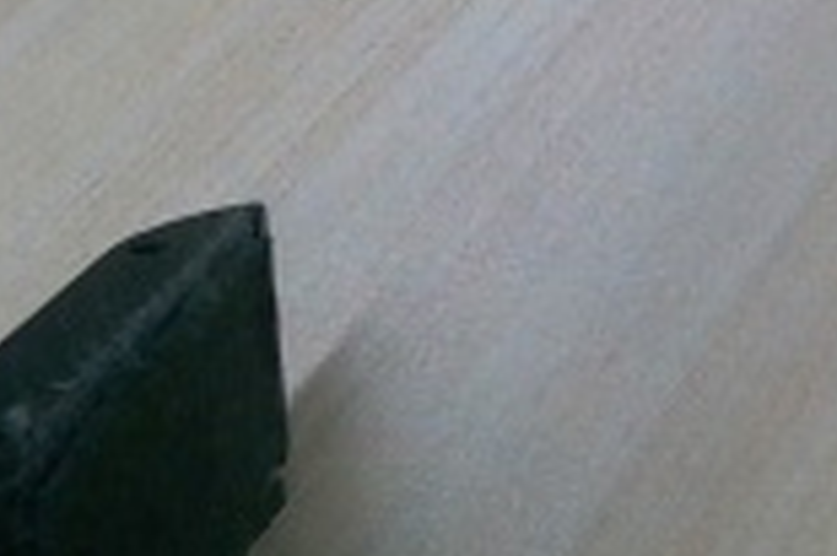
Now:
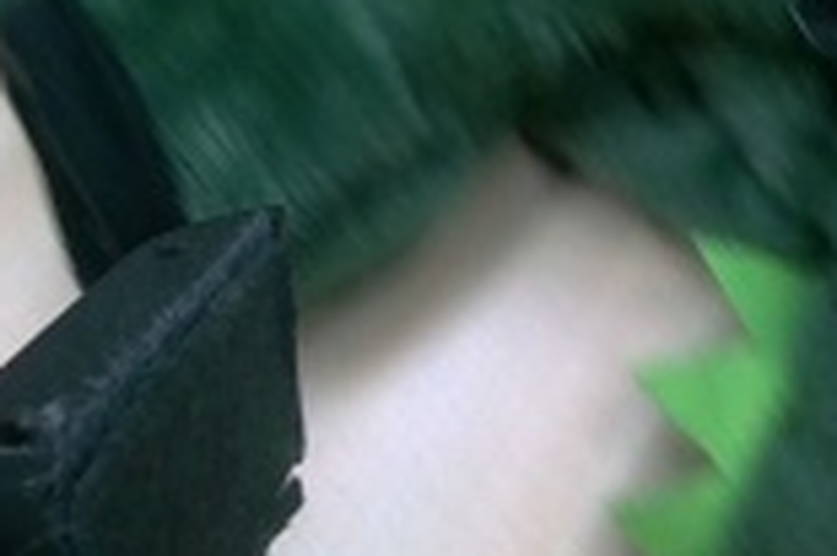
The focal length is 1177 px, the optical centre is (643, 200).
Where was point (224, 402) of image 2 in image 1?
on the gripper
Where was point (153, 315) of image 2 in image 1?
on the gripper
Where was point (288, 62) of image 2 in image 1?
out of view
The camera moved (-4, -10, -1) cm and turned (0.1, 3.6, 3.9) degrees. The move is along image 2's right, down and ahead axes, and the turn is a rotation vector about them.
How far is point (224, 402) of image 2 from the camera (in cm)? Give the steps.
Match in image 1: it moves with the camera, so can't triangulate
Depth by eye ≈ 7.9 cm
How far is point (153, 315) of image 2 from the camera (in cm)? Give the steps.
Match in image 1: it moves with the camera, so can't triangulate
Depth by eye ≈ 7.3 cm
